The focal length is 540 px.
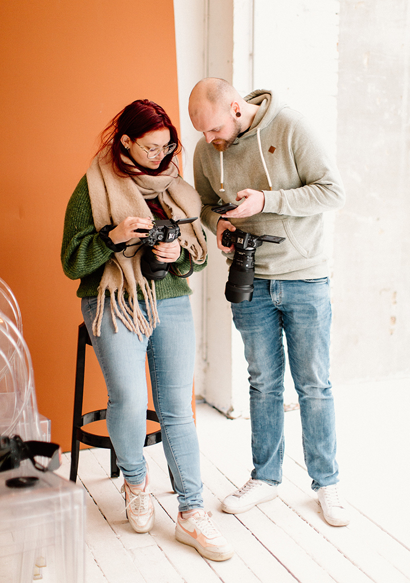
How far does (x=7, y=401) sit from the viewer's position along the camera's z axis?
1450 millimetres

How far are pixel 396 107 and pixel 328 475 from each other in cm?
238

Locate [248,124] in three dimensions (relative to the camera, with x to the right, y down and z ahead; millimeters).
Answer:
(145, -555, 1798)

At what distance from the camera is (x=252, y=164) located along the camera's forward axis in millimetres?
1796

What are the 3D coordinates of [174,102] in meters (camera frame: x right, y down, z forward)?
(-0.14, -0.85, 2.42)

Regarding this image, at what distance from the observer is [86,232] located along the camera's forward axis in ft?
5.46

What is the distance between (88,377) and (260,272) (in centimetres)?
103

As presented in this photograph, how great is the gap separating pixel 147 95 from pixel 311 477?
1711mm

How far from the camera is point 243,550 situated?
172cm

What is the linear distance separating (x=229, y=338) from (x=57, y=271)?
966 mm

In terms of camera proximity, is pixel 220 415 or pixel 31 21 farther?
pixel 220 415

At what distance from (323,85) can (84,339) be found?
5.93 ft

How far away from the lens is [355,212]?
3.34 m

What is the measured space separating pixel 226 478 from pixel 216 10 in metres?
2.22

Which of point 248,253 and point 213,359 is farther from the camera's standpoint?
point 213,359

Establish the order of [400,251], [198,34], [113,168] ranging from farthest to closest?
[400,251] > [198,34] > [113,168]

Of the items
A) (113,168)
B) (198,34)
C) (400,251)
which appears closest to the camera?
(113,168)

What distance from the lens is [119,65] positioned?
2301 mm

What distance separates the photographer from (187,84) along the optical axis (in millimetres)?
2770

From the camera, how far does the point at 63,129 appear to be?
225cm

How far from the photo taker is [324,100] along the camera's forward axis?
2805 millimetres

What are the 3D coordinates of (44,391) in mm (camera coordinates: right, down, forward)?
(-702, 435, 2357)

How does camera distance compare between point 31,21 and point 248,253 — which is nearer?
point 248,253
